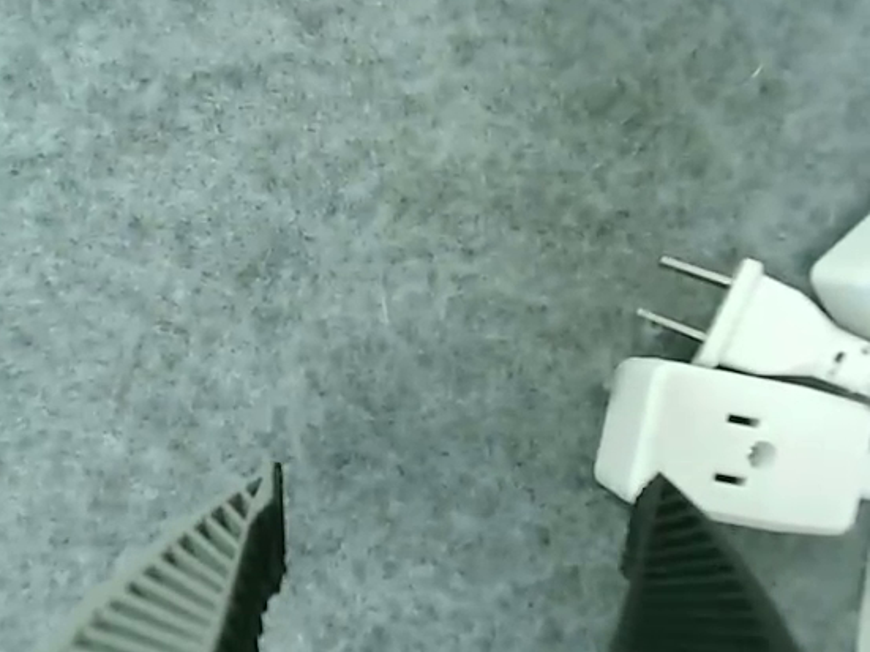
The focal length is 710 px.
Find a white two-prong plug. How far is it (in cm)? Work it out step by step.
Pixel: (769, 330)
Edges: (750, 373), (768, 277)
Span in the image = sqrt((768 - 750)**2 + (373 - 277)**2) = 98 px
Real span ~ 2.0 cm
Distance from the camera = focal length * real span / span in the image = 710 * 2.0 / 98 = 14.5 cm
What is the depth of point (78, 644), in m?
0.082
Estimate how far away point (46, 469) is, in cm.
15.4
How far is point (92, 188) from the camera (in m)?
0.155
